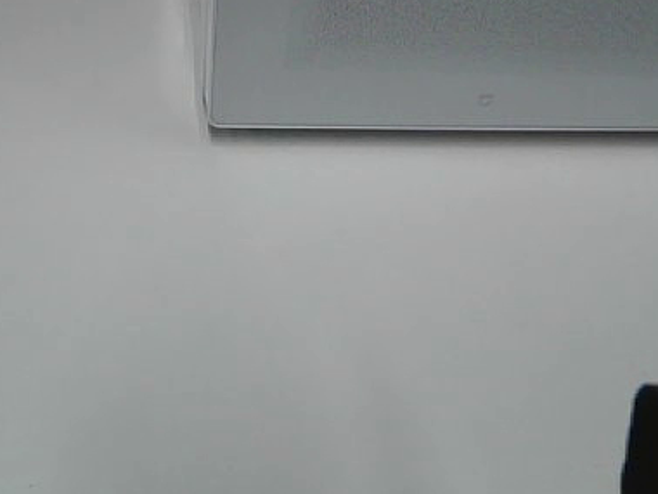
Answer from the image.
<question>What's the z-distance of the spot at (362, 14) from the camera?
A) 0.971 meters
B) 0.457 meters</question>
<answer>B) 0.457 meters</answer>
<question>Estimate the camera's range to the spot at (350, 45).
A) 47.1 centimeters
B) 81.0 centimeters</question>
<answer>A) 47.1 centimeters</answer>
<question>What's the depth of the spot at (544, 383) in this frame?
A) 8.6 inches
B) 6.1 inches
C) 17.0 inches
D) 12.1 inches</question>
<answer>C) 17.0 inches</answer>
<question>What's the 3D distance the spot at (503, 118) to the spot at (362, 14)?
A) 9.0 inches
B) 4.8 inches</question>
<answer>B) 4.8 inches</answer>
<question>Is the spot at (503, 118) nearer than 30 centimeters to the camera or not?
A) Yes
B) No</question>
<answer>B) No</answer>
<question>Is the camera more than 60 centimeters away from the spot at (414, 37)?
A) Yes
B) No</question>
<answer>B) No</answer>
